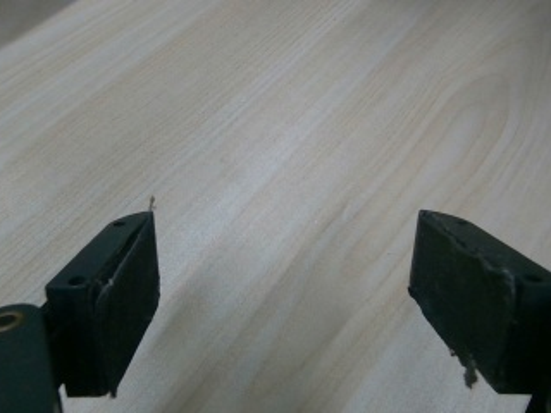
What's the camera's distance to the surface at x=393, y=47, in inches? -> 7.0
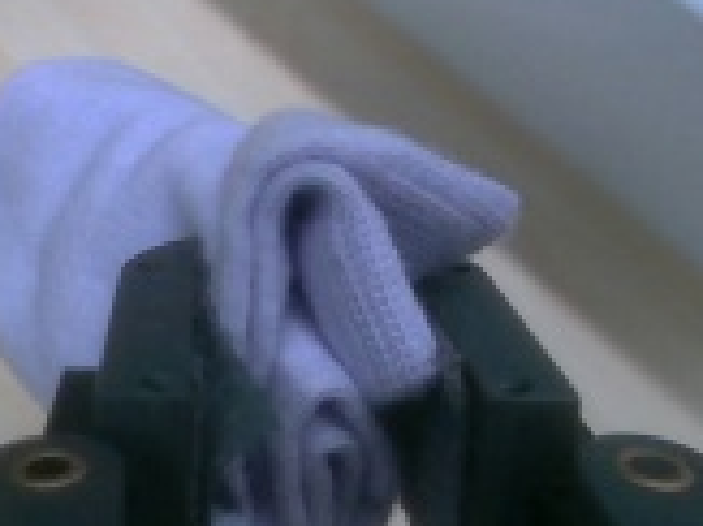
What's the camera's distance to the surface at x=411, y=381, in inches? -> 3.2
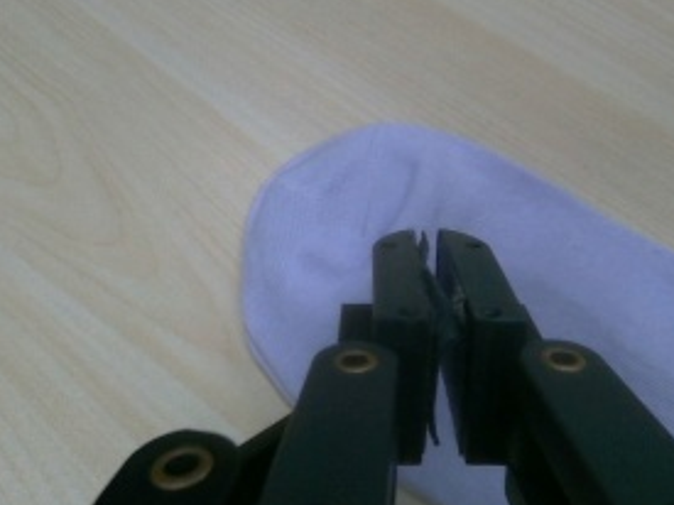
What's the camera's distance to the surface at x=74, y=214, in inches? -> 6.2
